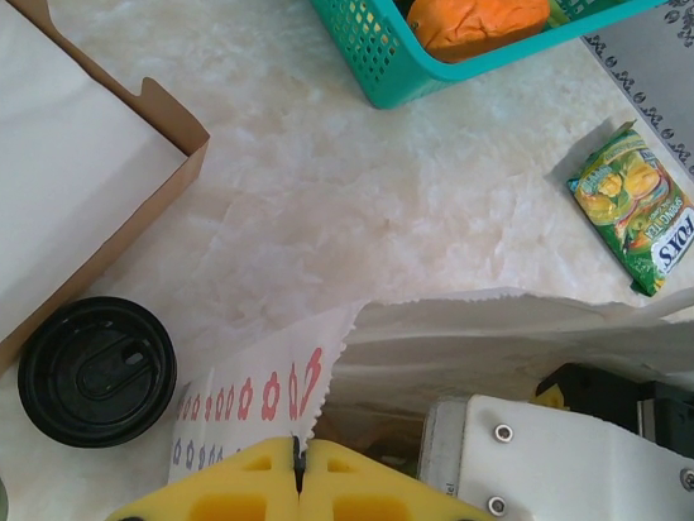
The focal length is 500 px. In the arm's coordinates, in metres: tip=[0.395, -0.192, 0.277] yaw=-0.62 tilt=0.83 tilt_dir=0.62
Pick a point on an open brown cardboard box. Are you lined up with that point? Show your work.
Open brown cardboard box: at (14, 180)
Where the gripper would land if lowered vertically: (169, 451)
Offset right in the picture ≈ -0.115 m
Offset up in the picture ≈ 0.168 m
Picture right, in the arm's axes = (cos(yaw), sin(yaw)) = (cos(-0.62), sin(-0.62)) = (0.814, -0.581)
Picture up, in the arm's axes = (-sin(yaw), cos(yaw)) = (0.581, 0.814)
Move = offset right × picture right + offset up × picture up = -0.115 × (0.814, -0.581) + 0.168 × (0.581, 0.814) = (0.004, 0.204) m
Goal = tip + move = (0.395, -0.192) + (0.004, 0.204) = (0.399, 0.012) m
Length of the move = √(0.004² + 0.204²) = 0.204 m
Lined up (within 0.02 m)? 0.204 ≥ 0.02, so no
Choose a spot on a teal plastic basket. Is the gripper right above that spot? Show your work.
Teal plastic basket: at (365, 51)
Where the gripper would land if lowered vertically: (169, 451)
Offset right in the picture ≈ 0.129 m
Offset up in the picture ≈ 0.318 m
Picture right, in the arm's axes = (cos(yaw), sin(yaw)) = (cos(-0.62), sin(-0.62)) = (0.814, -0.581)
Picture up, in the arm's axes = (-sin(yaw), cos(yaw)) = (0.581, 0.814)
Move = offset right × picture right + offset up × picture up = 0.129 × (0.814, -0.581) + 0.318 × (0.581, 0.814) = (0.290, 0.184) m
Goal = tip + move = (0.395, -0.192) + (0.290, 0.184) = (0.685, -0.008) m
Length of the move = √(0.290² + 0.184²) = 0.343 m
Lined up (within 0.02 m)? 0.343 ≥ 0.02, so no
